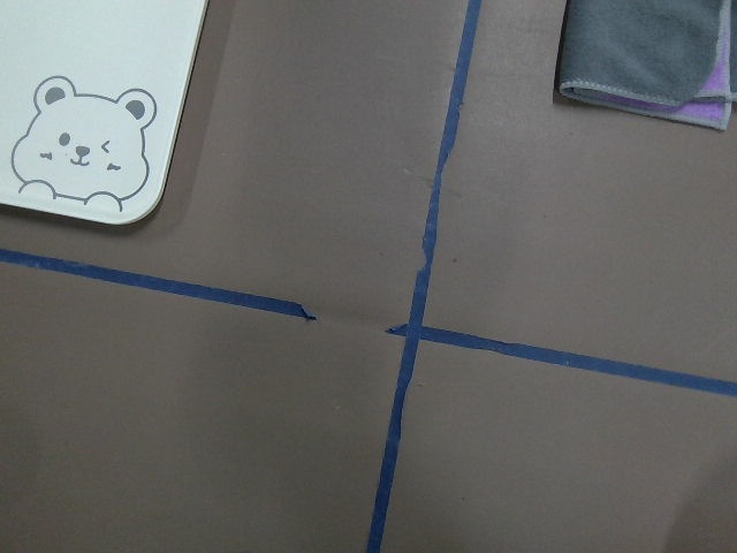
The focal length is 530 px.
Input: What's the z-distance of point x=194, y=362 from the camera?
Output: 39.7 centimeters or so.
Input: If you stretched a string from point x=194, y=362 straight to point x=487, y=504, how long would it be?
Output: Somewhere around 23.6 centimeters.
Input: Guess how far point x=487, y=504 is from the lens.
Output: The depth is 37.7 centimeters.
Input: what is distance of point x=293, y=111 to the camera
Output: Depth: 41.3 centimeters.
